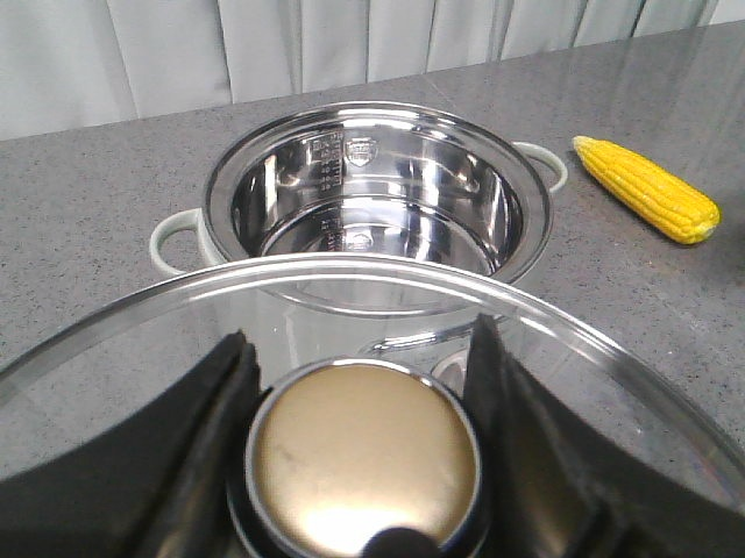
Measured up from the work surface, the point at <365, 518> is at 28 cm.
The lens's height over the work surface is 36 cm.
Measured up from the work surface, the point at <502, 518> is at 27 cm.
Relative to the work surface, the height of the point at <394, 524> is 28 cm.
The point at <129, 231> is 0 cm above the work surface.
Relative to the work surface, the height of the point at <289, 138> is 12 cm.
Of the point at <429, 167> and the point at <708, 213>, the point at <708, 213> is lower.
